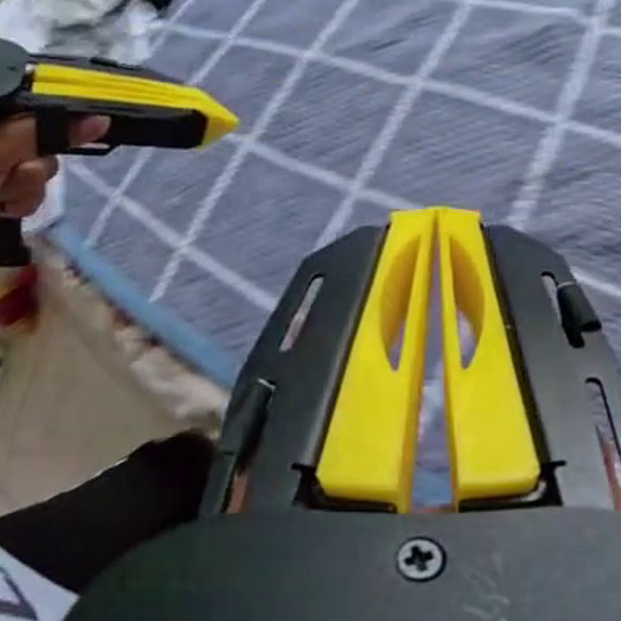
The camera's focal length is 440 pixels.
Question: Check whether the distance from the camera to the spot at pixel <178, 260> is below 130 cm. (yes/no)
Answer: yes

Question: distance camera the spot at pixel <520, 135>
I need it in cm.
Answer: around 38.2 cm

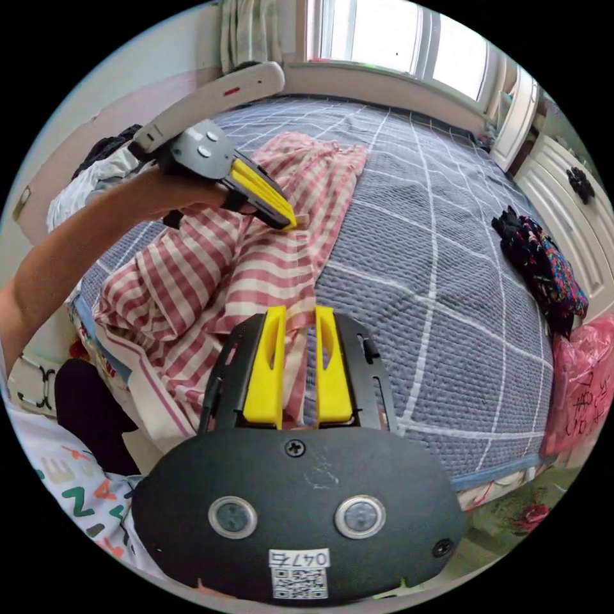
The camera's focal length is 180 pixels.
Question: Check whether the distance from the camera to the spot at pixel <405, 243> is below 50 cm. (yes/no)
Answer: yes

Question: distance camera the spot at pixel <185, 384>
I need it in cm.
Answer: around 14.2 cm

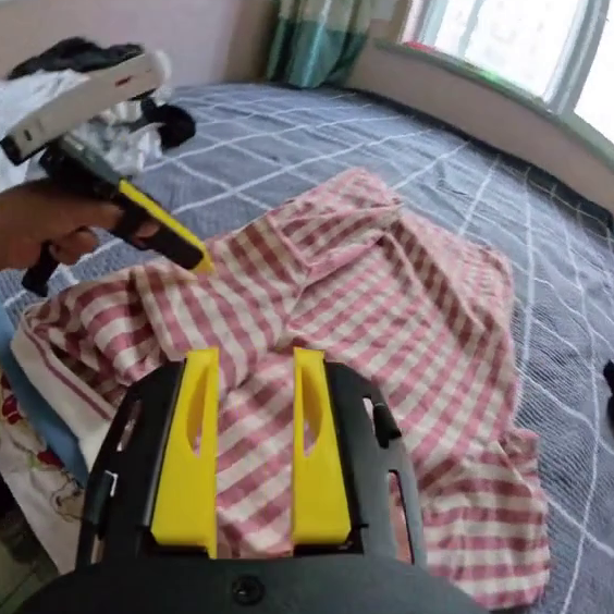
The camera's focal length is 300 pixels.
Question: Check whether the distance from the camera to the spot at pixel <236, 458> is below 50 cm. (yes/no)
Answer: yes

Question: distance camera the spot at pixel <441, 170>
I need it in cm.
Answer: around 87.5 cm

